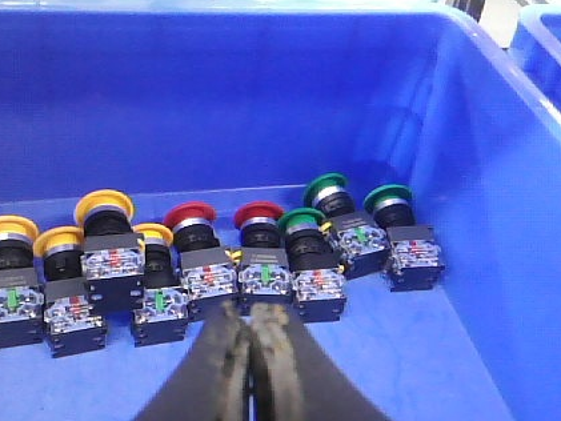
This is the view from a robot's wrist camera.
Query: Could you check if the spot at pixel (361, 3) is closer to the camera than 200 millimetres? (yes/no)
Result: no
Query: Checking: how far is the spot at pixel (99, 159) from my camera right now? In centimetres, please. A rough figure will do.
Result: 46 centimetres
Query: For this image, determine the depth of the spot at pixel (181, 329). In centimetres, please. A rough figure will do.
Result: 42 centimetres
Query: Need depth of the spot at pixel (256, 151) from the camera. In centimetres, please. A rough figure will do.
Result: 50 centimetres
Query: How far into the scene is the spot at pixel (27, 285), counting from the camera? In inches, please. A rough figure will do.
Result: 15 inches
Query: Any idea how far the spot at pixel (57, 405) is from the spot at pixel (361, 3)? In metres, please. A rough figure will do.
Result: 0.32 metres
